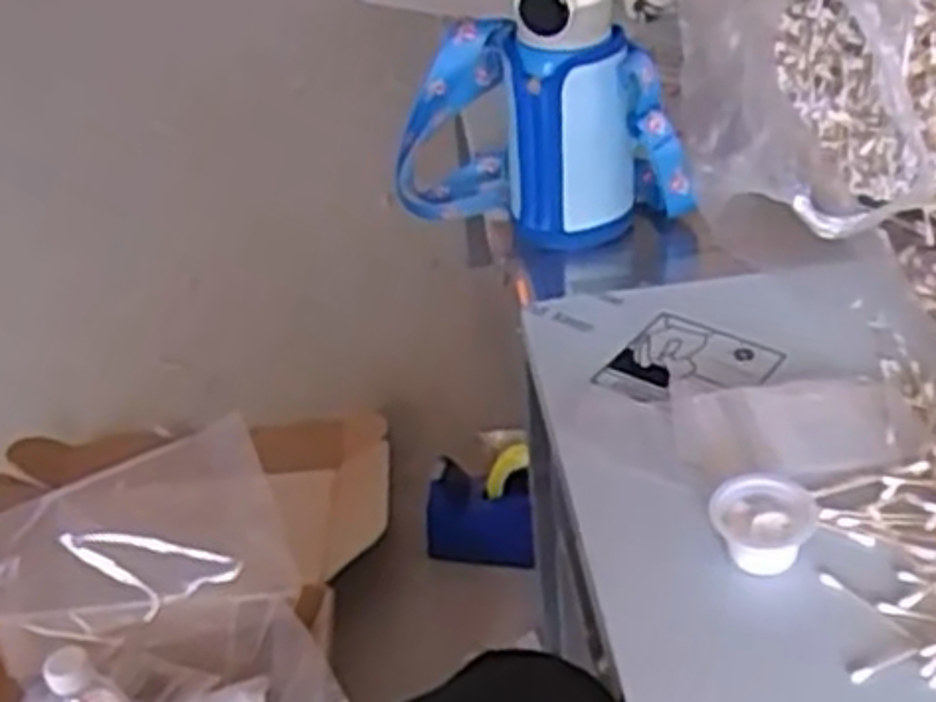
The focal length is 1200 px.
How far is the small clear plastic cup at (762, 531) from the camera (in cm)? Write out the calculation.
Endpoints: (709, 519), (817, 519)
Real span ~ 5.7 cm
Apparent span = 817 - 709 = 108 px
Depth = focal length * real span / apparent span = 1200 * 5.7 / 108 = 63.3 cm
